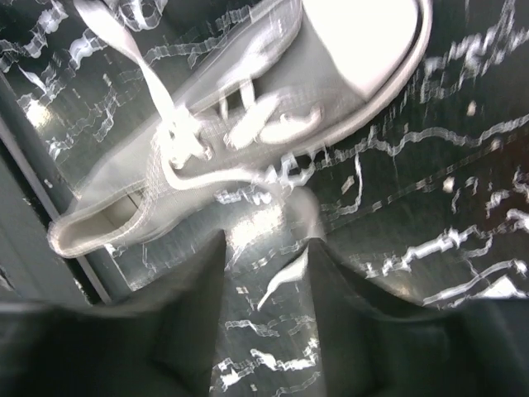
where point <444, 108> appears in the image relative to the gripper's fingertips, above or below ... above
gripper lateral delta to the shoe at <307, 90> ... right: 2.3 centimeters
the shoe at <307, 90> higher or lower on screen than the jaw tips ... higher
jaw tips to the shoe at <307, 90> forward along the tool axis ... 7.0 centimeters
